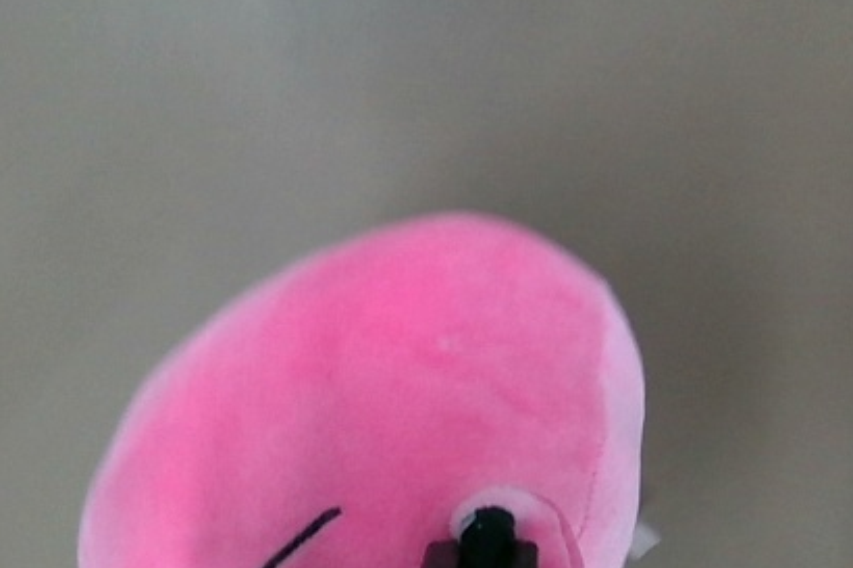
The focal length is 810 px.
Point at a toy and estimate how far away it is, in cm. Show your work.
Position in the image: (433, 371)
Edge pixels: (89, 499), (641, 395)
Size in the image = √((641 - 89)² + (499 - 395)²) = 562 px
True size ≈ 13.8 cm
Depth = focal length · true size / size in the image = 810 · 13.8 / 562 = 19.9 cm
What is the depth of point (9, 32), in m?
0.479
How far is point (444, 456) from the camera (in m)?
0.193
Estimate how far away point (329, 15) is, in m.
0.510
